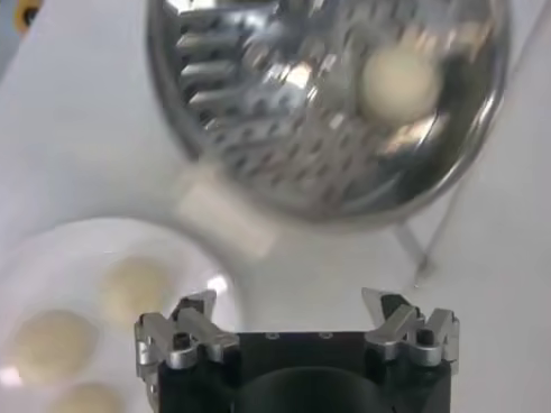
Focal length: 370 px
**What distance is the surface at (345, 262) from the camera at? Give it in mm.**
The surface at (345, 262) sits about 527 mm away.

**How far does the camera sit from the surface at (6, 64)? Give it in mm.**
Maybe 808 mm.

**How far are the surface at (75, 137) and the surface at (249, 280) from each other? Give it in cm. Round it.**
roughly 27 cm

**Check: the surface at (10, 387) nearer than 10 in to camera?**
no

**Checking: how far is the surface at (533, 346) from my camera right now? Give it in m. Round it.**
Looks like 0.63 m.

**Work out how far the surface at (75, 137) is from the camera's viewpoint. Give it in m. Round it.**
The surface at (75, 137) sits about 0.41 m away.

